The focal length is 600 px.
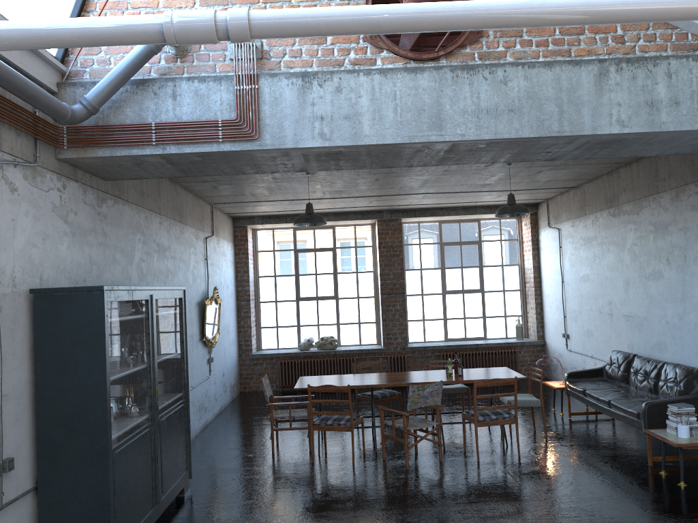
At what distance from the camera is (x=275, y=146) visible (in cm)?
523

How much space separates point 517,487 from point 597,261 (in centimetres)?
533

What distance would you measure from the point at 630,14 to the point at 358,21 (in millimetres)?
922

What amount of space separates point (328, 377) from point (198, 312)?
2613 millimetres

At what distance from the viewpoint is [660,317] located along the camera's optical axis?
842 centimetres

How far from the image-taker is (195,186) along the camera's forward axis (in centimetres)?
952

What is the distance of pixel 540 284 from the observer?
13.5m

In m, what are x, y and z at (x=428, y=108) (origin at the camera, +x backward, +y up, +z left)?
(-5.25, 1.33, -0.69)

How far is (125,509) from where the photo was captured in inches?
194

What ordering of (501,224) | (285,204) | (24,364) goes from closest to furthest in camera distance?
(24,364), (285,204), (501,224)

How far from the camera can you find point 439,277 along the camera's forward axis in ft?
47.0

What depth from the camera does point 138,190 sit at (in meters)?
7.30

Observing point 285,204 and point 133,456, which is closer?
point 133,456

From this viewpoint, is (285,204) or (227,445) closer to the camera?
(227,445)

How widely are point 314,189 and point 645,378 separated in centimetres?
579

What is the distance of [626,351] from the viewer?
9.50 m

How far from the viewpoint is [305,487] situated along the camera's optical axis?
6.69 m

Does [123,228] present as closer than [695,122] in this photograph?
No

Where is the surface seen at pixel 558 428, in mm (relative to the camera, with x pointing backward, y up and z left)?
(-8819, -2441, -3058)

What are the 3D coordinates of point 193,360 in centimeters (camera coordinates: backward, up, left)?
(-950, -156, 245)

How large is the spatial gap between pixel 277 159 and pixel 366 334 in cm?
905

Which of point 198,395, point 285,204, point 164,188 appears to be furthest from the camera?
point 285,204

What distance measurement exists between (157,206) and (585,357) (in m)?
7.99
